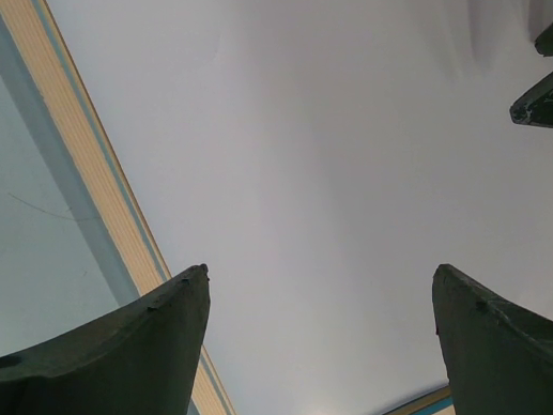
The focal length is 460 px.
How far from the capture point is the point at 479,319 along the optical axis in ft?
0.330

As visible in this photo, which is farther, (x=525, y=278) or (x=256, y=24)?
(x=525, y=278)

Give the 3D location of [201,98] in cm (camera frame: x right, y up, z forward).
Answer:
(-4.0, 6.0, 26.1)

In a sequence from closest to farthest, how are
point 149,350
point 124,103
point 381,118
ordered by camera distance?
1. point 149,350
2. point 124,103
3. point 381,118

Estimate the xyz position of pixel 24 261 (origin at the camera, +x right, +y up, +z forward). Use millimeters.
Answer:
(-139, -30, 268)

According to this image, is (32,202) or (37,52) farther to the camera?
(32,202)

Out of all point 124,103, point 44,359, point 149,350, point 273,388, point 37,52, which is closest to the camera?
point 44,359

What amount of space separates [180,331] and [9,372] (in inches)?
2.15

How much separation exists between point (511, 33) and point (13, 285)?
1.100 feet

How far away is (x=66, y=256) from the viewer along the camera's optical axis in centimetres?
27.2

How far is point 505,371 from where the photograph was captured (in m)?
0.086

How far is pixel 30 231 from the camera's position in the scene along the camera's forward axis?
0.869ft

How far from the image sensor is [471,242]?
316 millimetres

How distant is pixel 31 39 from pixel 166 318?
17.9 cm

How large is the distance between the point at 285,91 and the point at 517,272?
220 mm

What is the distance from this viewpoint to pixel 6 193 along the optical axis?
0.258 metres

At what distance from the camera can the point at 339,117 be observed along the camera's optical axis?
27.7 centimetres

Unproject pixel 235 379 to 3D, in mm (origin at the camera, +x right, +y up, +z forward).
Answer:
(-26, -115, 309)

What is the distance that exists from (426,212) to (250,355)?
0.497 feet

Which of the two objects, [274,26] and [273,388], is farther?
[273,388]

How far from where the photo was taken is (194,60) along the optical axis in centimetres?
25.5

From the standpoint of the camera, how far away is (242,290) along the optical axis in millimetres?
294

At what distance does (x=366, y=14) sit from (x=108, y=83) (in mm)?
148
